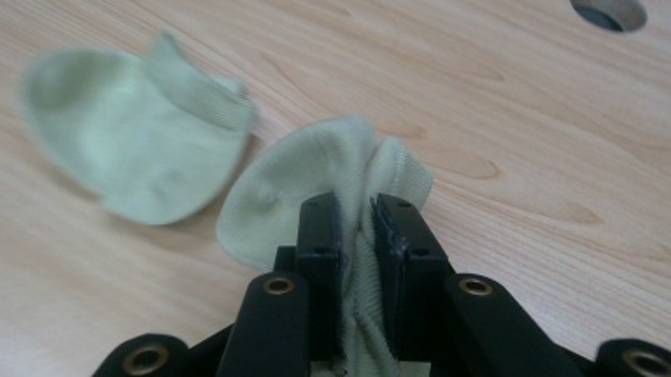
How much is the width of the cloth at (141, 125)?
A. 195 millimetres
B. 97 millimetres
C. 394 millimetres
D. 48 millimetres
B
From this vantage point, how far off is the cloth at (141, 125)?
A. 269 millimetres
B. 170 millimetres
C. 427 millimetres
B
